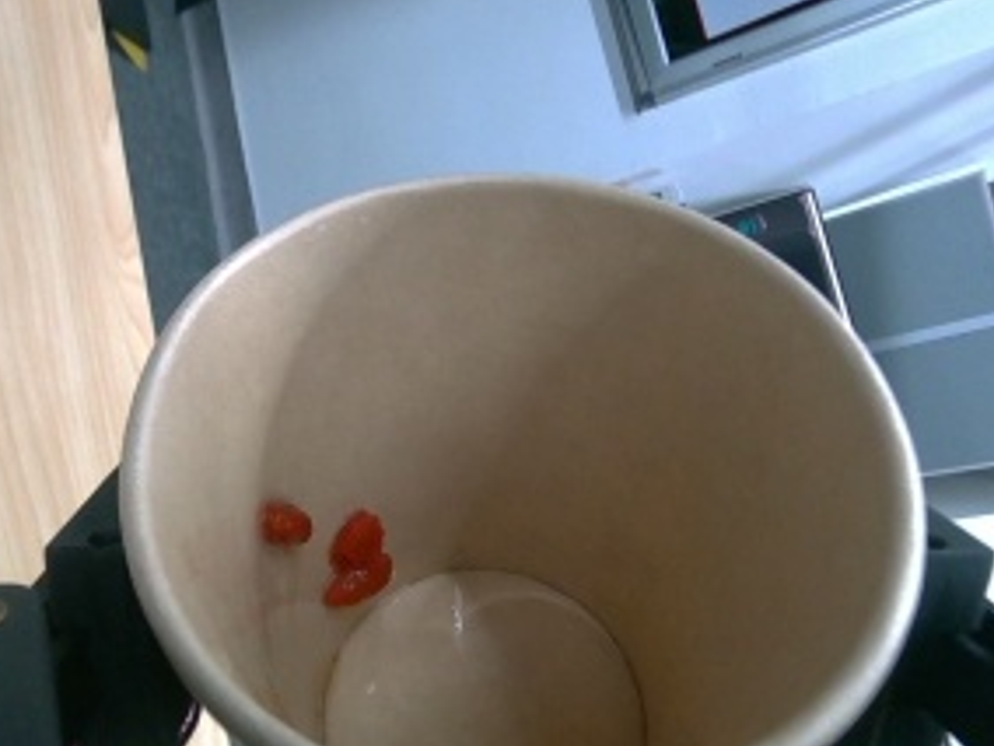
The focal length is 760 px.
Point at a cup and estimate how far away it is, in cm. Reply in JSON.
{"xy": [526, 499], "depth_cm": 13.8}
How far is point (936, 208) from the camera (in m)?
1.76
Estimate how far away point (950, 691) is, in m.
0.07
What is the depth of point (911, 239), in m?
1.78
